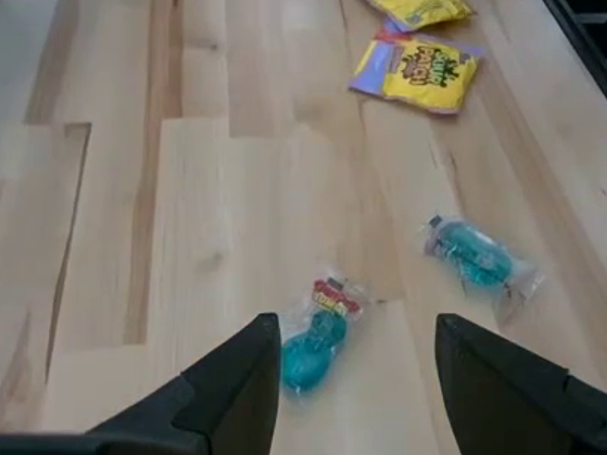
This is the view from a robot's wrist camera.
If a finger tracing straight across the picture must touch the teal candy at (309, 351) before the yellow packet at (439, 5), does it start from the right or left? Left.
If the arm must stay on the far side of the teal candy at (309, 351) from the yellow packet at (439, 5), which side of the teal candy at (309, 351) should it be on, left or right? Left.
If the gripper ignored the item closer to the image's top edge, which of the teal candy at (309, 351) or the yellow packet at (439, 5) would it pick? The teal candy.
